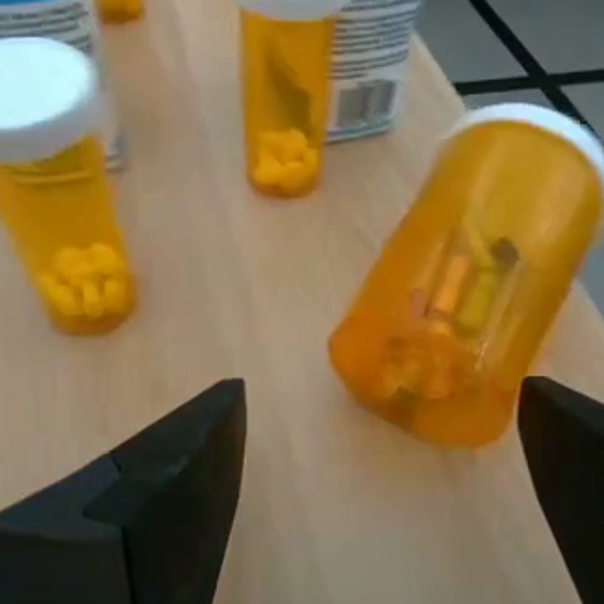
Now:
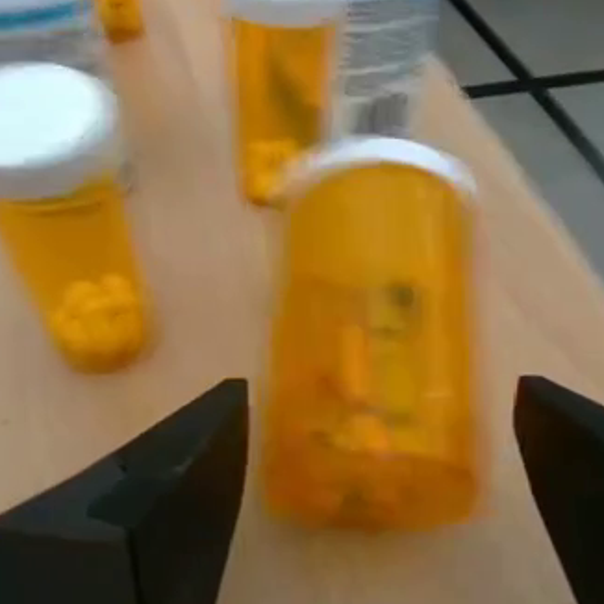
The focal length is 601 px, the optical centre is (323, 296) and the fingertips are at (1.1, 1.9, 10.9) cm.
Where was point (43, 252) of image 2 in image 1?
[32, 217]
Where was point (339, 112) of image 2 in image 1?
[332, 99]
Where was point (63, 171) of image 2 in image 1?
[50, 135]
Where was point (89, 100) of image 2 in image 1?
[76, 77]
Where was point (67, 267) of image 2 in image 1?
[56, 234]
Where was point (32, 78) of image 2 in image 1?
[20, 49]
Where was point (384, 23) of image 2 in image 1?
[374, 9]
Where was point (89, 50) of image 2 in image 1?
[88, 31]
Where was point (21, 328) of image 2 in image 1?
[12, 292]
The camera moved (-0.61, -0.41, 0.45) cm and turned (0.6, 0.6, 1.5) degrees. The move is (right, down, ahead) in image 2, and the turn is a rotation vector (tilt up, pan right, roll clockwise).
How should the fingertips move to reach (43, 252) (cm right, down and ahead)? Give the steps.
Match in image 1: (32, 217)
Lens distortion: small
Without the rotation = (32, 217) rotated by (-0.6, -0.6, -1.5) degrees = (23, 231)
Parallax in y = 231 - 252 = -21 px
Pixels from centre = 231 - 296 = -65 px
Depth = (focal length · move down - pixels from centre · move ahead) / parallax = (601 · (-0.41) - (-65) · 0.45) / (-21) = (-246.41 - (-29.25)) / (-21) = -217.16 / (-21) = 10.3 cm
Right of the camera = (x - centre x) · depth / focal length = (43 - 323) · 10.3 / 601 = -4.8 cm
Down from the camera = (y - centre y) · depth / focal length = (252 - 296) · 10.3 / 601 = -0.8 cm
Offset = (right, down, depth) - fingertips = (-4.8, -0.8, 10.3) - (1.1, 1.9, 10.9) = (-5.9, -2.7, -0.6) cm
Is that point where the fingertips would close? no
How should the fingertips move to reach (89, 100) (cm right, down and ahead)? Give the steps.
Match in image 1: (76, 77)
Lens distortion: small
Without the rotation = (76, 77) rotated by (-0.6, -0.6, -1.5) degrees = (64, 90)
Parallax in x = 64 - 89 = -25 px
Pixels from centre = 64 - 323 = -259 px
Depth = (focal length · move right - pixels from centre · move ahead) / parallax = (601 · (-0.61) - (-259) · 0.45) / (-25) = (-366.61 - (-116.55)) / (-25) = -250.06 / (-25) = 10.0 cm
Right of the camera = (x - centre x) · depth / focal length = (89 - 323) · 10.0 / 601 = -3.9 cm
Down from the camera = (y - centre y) · depth / focal length = (100 - 296) · 10.0 / 601 = -3.3 cm
Offset = (right, down, depth) - fingertips = (-3.9, -3.3, 10.0) - (1.1, 1.9, 10.9) = (-5.0, -5.2, -0.9) cm
Is that point where the fingertips would close? no
